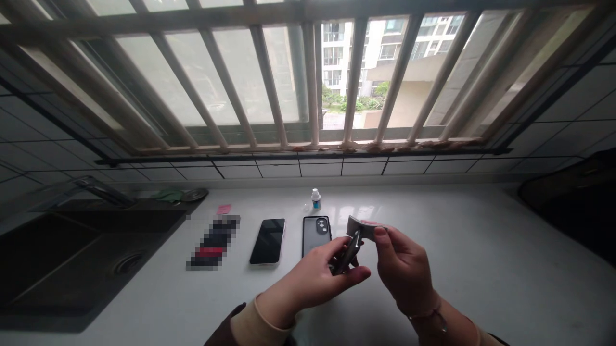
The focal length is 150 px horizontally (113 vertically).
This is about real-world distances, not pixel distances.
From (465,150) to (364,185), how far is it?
0.347m

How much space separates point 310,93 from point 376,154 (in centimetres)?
30.7

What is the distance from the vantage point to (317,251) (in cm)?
27.1

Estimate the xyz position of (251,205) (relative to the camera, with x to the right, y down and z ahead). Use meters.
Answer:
(-0.210, 0.144, 0.530)

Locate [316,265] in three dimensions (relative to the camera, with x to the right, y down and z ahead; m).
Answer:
(0.006, 0.198, 0.249)

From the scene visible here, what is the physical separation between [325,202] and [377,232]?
321 millimetres

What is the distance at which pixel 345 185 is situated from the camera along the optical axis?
606mm

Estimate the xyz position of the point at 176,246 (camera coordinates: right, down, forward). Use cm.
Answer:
(-35.5, 25.3, 40.2)

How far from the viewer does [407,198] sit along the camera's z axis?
0.568 meters

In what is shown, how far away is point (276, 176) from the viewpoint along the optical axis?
0.587 meters

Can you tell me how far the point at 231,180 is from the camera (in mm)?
600

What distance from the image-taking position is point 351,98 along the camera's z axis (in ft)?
1.285

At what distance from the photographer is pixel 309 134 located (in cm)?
48.4

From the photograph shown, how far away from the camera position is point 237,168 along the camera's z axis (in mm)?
577

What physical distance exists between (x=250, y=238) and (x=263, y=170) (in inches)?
11.61

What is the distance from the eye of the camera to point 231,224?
0.446 metres
